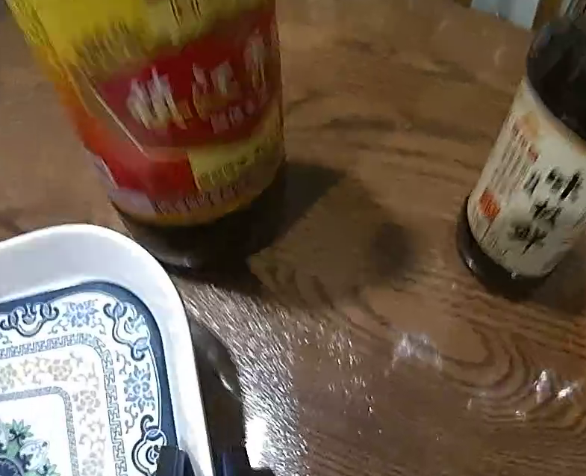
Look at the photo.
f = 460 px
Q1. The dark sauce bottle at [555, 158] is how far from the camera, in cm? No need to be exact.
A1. 12

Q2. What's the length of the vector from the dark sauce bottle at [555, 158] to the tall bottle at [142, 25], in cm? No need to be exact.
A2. 11

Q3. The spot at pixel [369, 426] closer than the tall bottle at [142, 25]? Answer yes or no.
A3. no

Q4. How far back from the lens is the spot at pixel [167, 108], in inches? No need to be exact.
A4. 4

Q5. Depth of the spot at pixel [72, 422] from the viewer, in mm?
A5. 128

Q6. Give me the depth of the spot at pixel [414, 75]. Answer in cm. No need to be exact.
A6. 24

